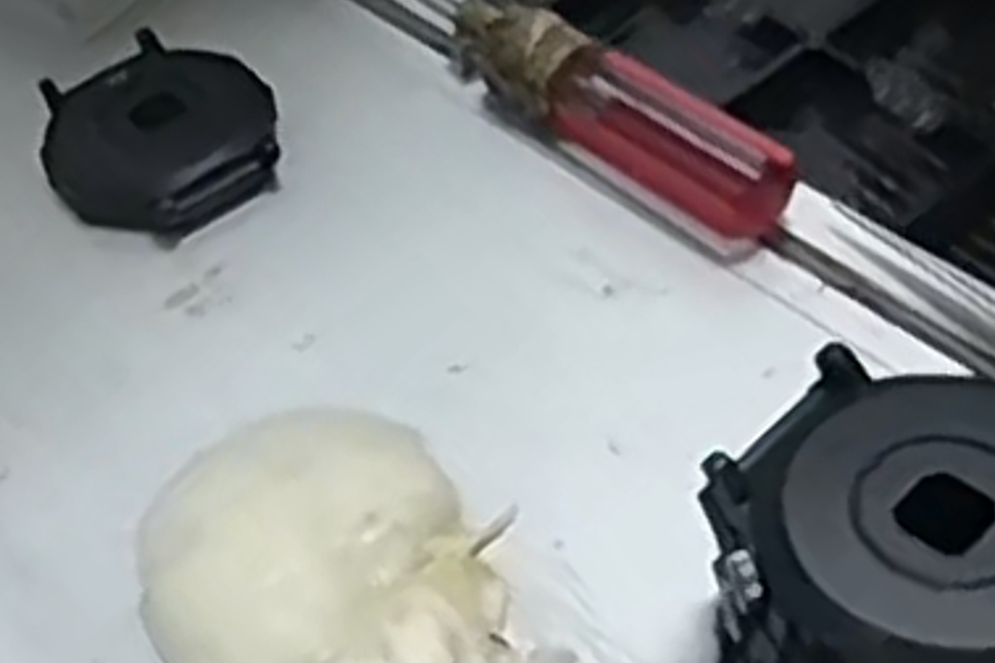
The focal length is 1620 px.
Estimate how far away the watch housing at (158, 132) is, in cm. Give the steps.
Edge pixels: (40, 149), (279, 149)
True size ≈ 5.0 cm
Size in the image = 279 − 40 = 239 px
Distance from the camera = focal length × true size ÷ size in the image = 1620 × 5.0 ÷ 239 = 33.9 cm
